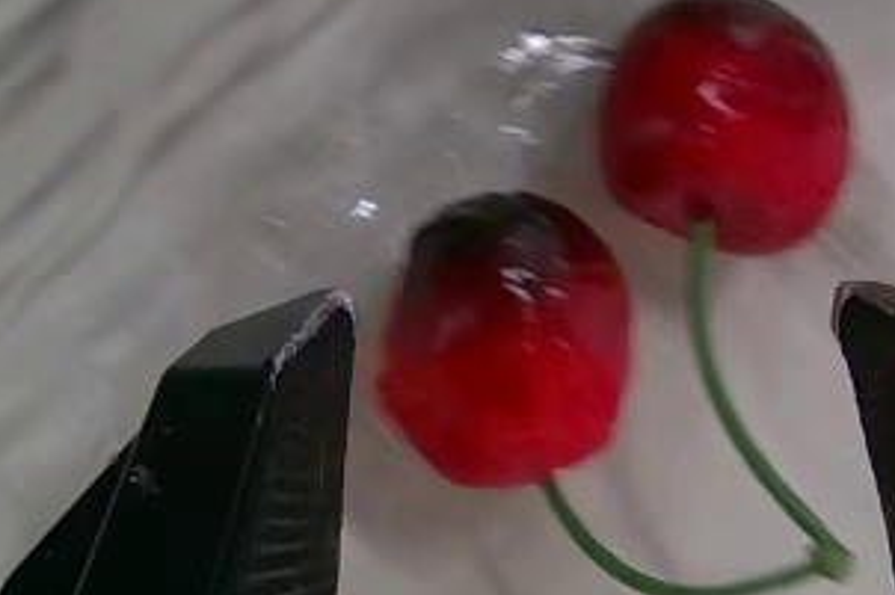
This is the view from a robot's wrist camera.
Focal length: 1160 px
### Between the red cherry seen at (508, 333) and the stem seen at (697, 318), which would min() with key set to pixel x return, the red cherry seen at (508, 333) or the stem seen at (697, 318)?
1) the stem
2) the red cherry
2)

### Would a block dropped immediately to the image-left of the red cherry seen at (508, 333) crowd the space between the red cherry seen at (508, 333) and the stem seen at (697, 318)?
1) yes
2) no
2)

